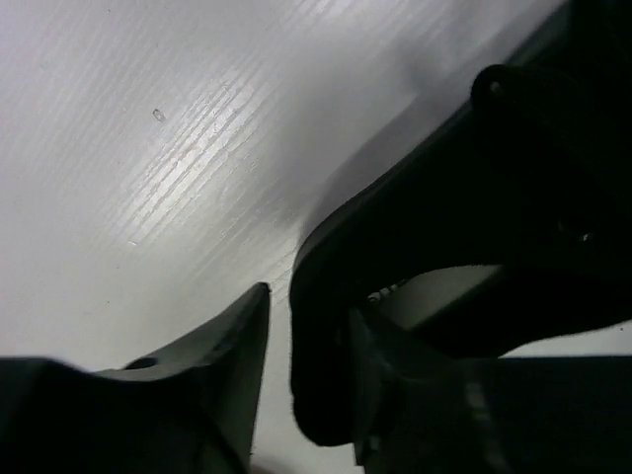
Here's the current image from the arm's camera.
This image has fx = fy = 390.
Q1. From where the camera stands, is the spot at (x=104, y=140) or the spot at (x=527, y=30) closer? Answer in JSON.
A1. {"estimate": "spot at (x=527, y=30)"}

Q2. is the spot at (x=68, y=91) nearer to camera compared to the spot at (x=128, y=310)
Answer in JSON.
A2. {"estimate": true}

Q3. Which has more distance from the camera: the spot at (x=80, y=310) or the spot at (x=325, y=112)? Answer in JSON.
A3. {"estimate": "spot at (x=80, y=310)"}

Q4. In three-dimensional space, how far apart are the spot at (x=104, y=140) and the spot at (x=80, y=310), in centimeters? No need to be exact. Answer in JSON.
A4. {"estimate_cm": 10}

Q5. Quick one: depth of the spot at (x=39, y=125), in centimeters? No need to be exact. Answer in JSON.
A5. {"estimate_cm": 16}

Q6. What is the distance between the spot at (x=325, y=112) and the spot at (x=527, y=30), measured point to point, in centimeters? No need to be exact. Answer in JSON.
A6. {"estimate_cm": 8}

